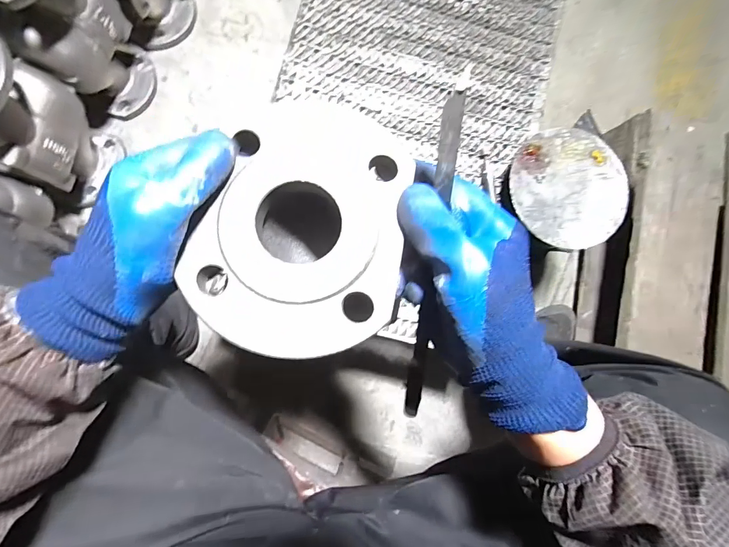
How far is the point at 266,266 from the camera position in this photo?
223mm

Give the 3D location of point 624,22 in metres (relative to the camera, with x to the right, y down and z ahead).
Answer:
(0.545, -0.525, 0.790)

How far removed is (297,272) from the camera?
0.224m

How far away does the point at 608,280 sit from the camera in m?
0.695

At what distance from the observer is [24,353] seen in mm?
194

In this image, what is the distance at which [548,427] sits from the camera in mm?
204

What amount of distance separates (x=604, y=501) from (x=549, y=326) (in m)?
0.569

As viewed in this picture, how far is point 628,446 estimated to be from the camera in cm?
21.2

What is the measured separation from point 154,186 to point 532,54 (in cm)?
59.6

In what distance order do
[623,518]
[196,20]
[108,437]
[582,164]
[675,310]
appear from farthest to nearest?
[196,20]
[675,310]
[582,164]
[108,437]
[623,518]

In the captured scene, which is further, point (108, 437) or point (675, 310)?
point (675, 310)

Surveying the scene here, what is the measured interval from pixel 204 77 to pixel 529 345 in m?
0.773

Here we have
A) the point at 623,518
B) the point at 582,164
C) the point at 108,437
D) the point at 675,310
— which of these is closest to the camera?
the point at 623,518

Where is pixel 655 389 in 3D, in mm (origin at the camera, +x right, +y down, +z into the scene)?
(223, 89, 289)

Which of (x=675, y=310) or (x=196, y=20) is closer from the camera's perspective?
(x=675, y=310)

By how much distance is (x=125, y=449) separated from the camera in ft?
0.935

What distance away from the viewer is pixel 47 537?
0.802ft

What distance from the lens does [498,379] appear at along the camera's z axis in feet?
0.679

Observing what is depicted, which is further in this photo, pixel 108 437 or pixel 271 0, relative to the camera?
pixel 271 0

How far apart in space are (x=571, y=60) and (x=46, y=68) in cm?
91.6

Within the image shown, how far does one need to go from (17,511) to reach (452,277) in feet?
0.908

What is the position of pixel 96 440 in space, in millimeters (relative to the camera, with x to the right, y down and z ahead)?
(-194, 121, 273)

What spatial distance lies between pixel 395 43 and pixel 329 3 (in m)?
0.111
